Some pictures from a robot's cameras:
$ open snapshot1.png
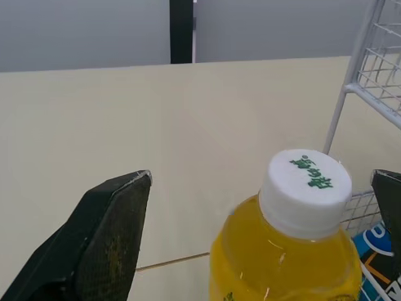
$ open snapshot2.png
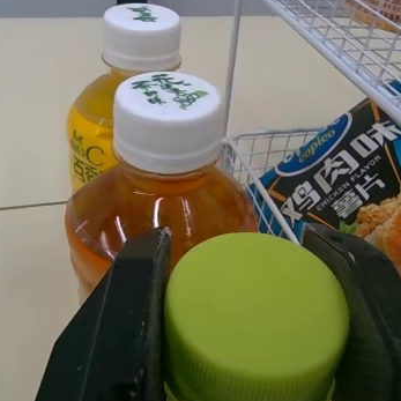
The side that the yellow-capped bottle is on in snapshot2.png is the left.
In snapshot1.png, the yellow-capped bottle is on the right.
